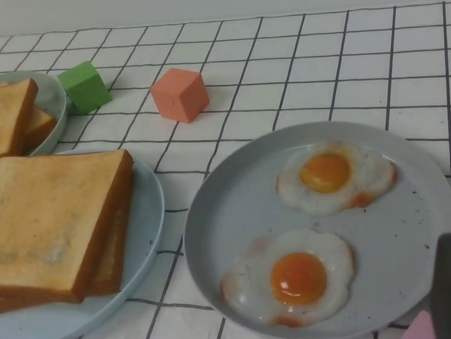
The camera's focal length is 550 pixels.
Would the toast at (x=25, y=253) be right of centre in a horizontally flipped copy of this image? Answer: yes
From the camera's viewpoint, would 'go right of the toast' be a good hint for finding the egg at (x=286, y=281)? Answer: yes
